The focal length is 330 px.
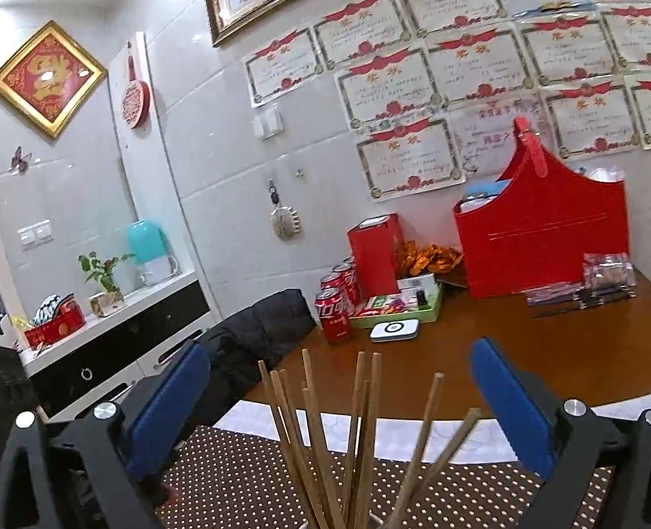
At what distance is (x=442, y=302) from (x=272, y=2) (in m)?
1.049

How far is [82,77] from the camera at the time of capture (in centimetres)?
110.8

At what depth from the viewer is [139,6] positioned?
41.97 inches

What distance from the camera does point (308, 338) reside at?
2.570 feet

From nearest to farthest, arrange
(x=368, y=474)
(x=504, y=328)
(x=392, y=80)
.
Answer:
(x=368, y=474)
(x=504, y=328)
(x=392, y=80)

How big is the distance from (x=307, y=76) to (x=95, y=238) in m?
1.154

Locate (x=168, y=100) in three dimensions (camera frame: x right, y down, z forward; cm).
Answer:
(-67.7, -68.4, 115.9)

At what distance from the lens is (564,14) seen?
1.602ft

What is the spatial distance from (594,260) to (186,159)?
1.397 meters

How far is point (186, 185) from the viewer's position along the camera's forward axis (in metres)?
1.265

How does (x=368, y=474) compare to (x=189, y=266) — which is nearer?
(x=368, y=474)

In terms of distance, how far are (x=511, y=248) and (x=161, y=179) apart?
1352 mm

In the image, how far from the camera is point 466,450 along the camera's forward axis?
32.6 centimetres

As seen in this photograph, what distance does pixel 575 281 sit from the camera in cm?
55.8

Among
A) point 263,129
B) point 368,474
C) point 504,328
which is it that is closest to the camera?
point 368,474

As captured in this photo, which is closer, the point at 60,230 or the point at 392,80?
the point at 392,80

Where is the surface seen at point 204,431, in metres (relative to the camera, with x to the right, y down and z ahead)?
(-0.214, 0.294, 0.498)

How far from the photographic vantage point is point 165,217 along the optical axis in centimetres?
135.4

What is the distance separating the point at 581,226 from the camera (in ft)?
1.720

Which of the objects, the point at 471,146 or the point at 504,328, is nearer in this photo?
the point at 504,328

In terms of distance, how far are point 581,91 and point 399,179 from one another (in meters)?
0.584

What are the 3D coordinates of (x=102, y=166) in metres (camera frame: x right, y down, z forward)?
(-1.096, -0.457, 1.285)

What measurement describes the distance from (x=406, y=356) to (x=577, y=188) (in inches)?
18.93
